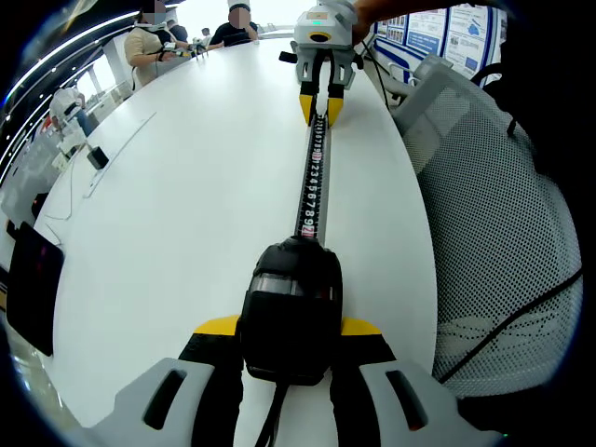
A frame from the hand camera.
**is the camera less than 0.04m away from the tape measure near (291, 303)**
No

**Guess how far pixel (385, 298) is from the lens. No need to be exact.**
Roughly 0.16m

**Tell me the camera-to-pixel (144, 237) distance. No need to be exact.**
Roughly 0.19m

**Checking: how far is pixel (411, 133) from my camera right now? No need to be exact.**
Roughly 0.29m

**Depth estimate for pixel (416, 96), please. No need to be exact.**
Roughly 0.24m

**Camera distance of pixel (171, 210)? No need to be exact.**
Roughly 0.21m

